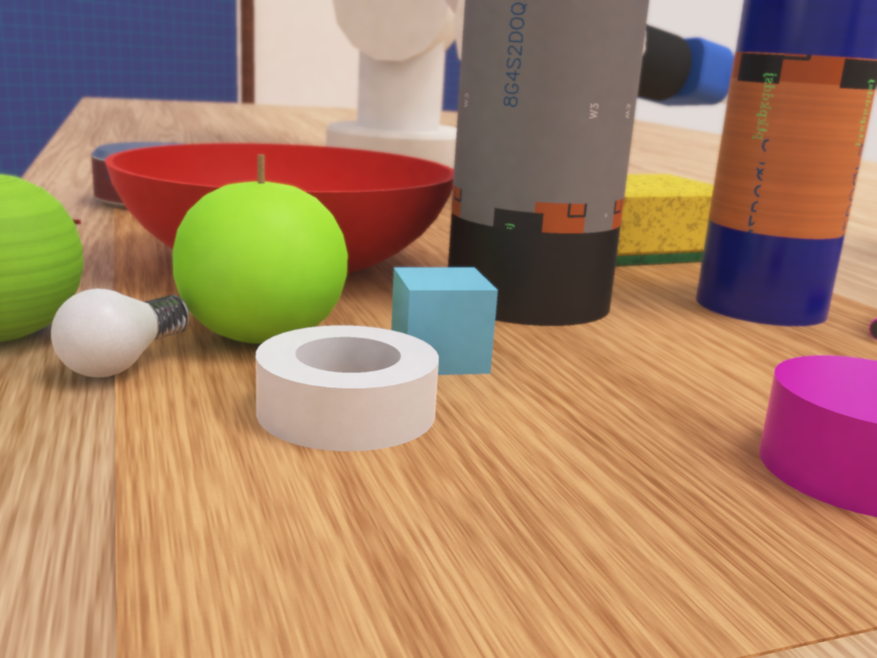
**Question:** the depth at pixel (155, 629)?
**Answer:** 163 millimetres.

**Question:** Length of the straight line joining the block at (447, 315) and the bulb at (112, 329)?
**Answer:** 108 millimetres.

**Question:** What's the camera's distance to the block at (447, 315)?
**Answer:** 293 millimetres.

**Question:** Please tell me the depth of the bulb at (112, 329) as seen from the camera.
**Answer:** 266 millimetres.

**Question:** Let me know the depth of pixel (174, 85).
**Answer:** 2981 millimetres.

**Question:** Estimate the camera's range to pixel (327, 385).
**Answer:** 234 millimetres.

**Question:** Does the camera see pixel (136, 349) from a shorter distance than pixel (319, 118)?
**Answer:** Yes.

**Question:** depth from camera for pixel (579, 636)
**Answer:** 169 millimetres.

